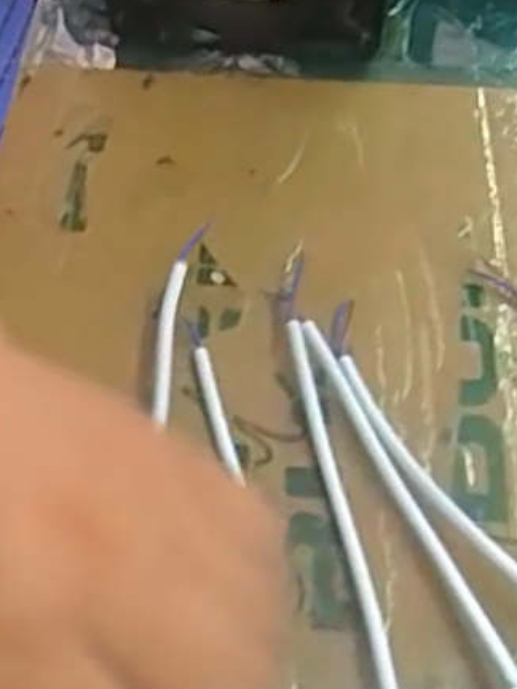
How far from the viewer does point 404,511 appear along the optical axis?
0.33 m

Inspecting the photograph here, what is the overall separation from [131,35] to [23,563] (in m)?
0.29

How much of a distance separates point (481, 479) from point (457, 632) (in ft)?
0.17

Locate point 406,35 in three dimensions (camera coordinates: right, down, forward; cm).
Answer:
(6.8, -14.2, 45.5)

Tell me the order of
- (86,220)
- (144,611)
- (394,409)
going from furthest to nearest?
(86,220) > (394,409) > (144,611)

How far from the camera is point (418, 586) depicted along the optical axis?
323 mm

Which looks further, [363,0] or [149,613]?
[363,0]

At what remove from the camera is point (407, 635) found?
31.9 centimetres

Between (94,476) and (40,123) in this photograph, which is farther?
(40,123)

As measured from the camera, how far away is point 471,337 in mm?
371

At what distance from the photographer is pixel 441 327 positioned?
370 millimetres

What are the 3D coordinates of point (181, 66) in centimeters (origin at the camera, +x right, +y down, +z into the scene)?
(-3.4, -12.2, 43.8)

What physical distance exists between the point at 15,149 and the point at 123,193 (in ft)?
0.16

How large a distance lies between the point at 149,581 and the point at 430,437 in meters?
0.16

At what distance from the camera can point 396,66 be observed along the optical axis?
441mm

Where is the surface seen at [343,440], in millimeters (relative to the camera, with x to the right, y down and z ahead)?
(29, 31, 344)

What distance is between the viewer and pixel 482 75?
0.44 m

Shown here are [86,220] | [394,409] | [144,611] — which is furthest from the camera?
[86,220]

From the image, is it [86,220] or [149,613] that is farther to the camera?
[86,220]

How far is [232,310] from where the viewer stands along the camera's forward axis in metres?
0.38

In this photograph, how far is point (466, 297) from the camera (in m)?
0.38

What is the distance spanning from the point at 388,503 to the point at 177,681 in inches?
5.28

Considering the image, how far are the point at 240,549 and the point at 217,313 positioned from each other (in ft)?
0.50
